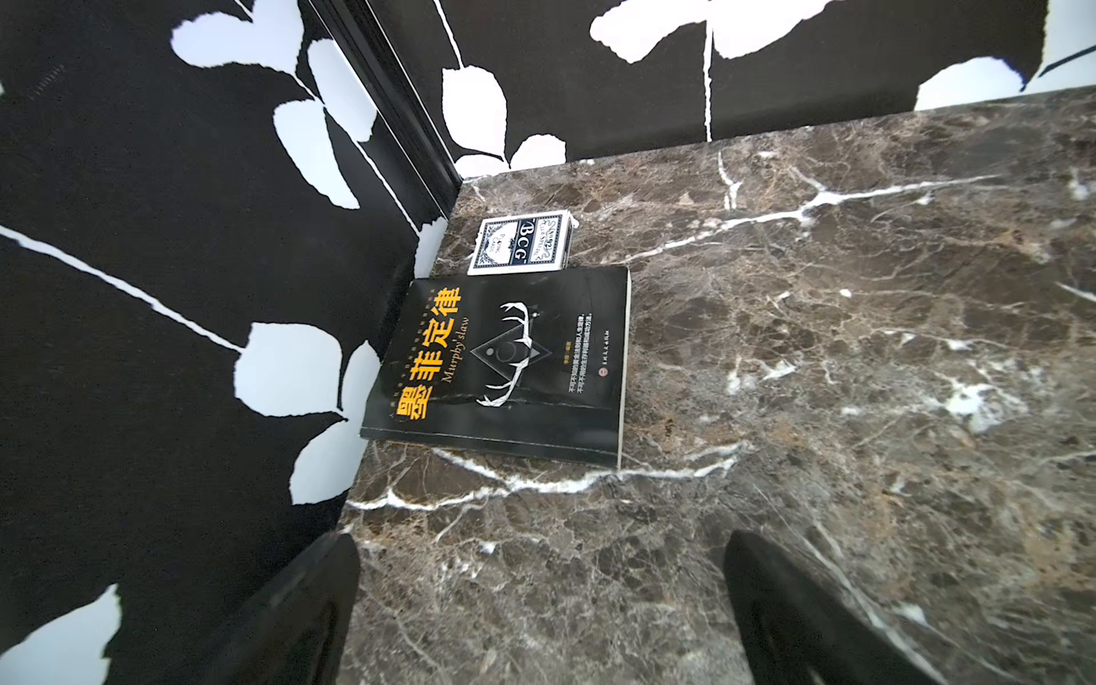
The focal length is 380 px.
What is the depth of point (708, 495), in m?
0.229
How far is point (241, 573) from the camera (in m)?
0.266
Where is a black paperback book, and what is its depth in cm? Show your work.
Location: (504, 365)
Endpoints: (489, 450), (509, 274)
Size in the image = √((509 − 489)² + (450 − 274)²) = 177 px
Physical size ≈ 14.3 cm
Distance = focal length × physical size ÷ size in the image = 380 × 14.3 ÷ 177 = 30.7 cm
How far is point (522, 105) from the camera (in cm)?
38.7
